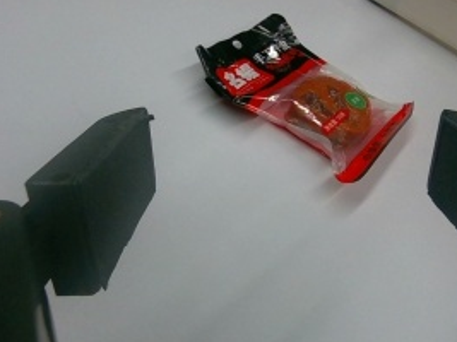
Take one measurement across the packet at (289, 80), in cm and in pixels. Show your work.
True size ≈ 15.1 cm
Opposite edges: (229, 37), (384, 148)
Size in the image = √((384 − 229)² + (148 − 37)²) = 191 px
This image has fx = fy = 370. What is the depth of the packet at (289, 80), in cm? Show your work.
Depth = focal length × true size / size in the image = 370 × 15.1 / 191 = 29.3 cm
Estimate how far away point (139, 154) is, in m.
0.091
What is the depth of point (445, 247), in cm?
22.9
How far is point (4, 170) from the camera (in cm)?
20.7
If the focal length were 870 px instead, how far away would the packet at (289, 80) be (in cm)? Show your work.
Depth = focal length × true size / size in the image = 870 × 15.1 / 191 = 68.8 cm
